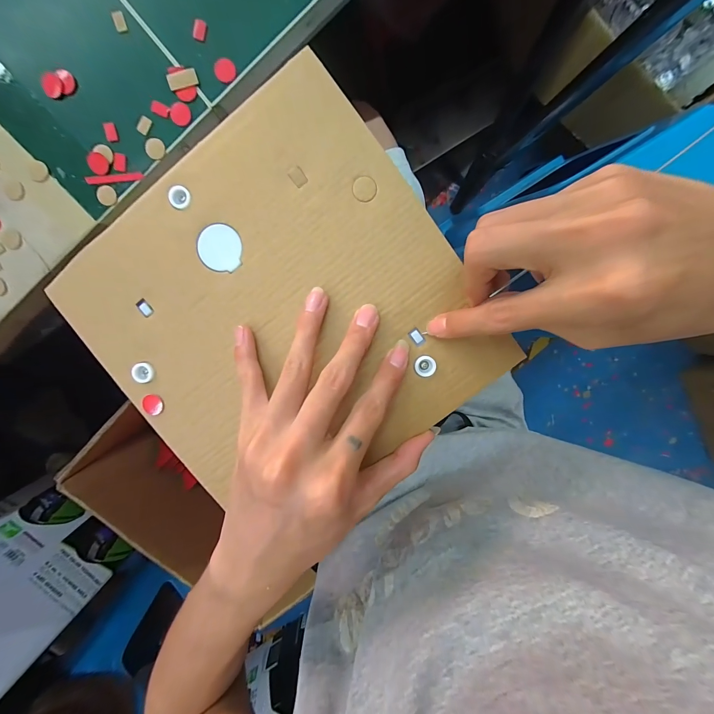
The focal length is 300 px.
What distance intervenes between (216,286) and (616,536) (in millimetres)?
275

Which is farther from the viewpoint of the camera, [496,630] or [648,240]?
[496,630]

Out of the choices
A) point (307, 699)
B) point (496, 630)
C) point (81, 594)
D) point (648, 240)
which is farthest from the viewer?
point (81, 594)

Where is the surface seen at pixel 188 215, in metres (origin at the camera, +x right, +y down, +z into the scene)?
(-0.101, -0.085, 0.182)

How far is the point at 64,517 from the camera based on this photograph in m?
0.66

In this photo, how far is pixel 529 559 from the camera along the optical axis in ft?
0.58

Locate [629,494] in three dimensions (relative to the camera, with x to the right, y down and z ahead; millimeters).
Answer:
(187, 94, 207)

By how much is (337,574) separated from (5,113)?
429 mm

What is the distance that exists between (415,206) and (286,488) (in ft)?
0.54

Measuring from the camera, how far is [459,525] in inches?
8.95

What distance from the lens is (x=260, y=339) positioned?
18.6 cm

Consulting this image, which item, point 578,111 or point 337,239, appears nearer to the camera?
point 337,239

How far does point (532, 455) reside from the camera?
0.28m

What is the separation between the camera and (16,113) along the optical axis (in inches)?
8.18

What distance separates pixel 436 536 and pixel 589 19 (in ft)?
2.99

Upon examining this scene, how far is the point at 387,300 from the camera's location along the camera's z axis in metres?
0.18

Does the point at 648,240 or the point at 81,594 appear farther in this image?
the point at 81,594

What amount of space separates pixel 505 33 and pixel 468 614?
1004 mm

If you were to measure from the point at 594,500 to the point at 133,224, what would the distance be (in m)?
0.37

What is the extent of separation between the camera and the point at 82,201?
220 millimetres

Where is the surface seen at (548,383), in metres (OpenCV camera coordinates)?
(0.686, 0.096, 1.082)

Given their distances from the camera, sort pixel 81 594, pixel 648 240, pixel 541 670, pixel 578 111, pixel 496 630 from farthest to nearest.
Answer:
pixel 578 111 > pixel 81 594 > pixel 496 630 > pixel 541 670 > pixel 648 240

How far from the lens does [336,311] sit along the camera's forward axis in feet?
0.60
